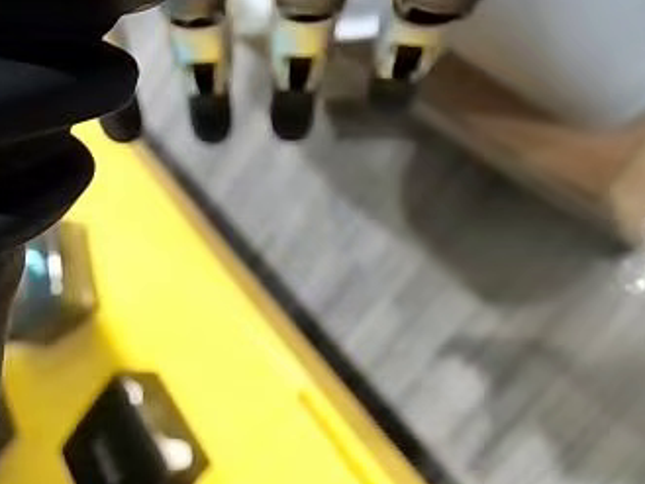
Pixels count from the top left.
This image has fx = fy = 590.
At what distance from the camera does the spot at (634, 147) appear? A rough figure will do. Answer: Looks like 0.45 m.
please estimate depth for the spot at (608, 24)
A rough figure will do. Answer: Roughly 0.31 m.
the spot at (118, 91) further than 0.08 m from cam
(yes/no) Answer: no
What distance separates the spot at (61, 324) from the camera? A rough figure will do. Answer: The depth is 0.54 m.
What's the depth of the spot at (40, 339) in this frame? A rough figure will do. Answer: Roughly 0.55 m.
